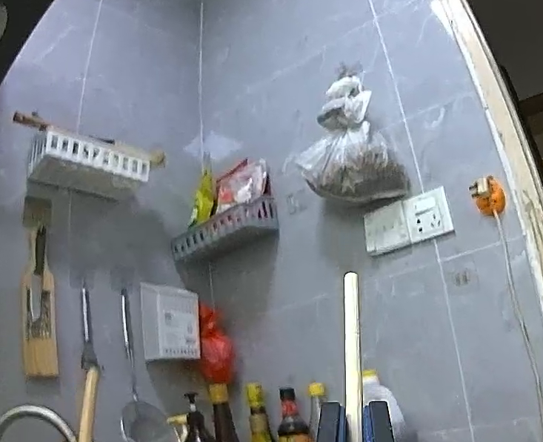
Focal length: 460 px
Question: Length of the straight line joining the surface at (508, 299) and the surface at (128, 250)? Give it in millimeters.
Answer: around 781 millimeters

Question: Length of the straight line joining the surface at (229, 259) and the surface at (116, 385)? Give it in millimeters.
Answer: around 410 millimeters

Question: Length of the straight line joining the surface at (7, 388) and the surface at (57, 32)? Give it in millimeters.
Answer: around 840 millimeters

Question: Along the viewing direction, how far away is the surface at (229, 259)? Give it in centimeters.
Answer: around 110.7 centimeters

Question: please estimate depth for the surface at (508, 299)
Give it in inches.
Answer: around 26.1 inches

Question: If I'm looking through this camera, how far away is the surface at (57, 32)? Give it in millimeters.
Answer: around 1012 millimeters

